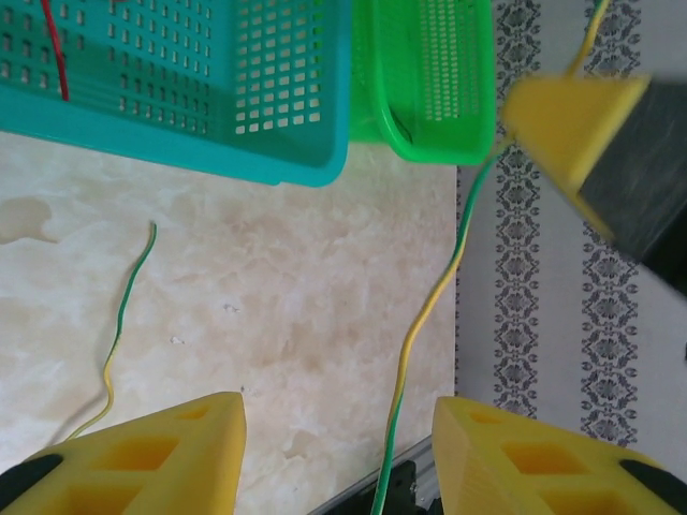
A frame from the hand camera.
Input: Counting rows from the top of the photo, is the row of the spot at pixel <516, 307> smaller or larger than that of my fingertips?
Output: smaller
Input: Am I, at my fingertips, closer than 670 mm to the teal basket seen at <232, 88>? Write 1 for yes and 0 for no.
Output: 1
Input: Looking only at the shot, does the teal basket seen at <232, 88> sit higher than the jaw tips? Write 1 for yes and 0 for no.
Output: 1
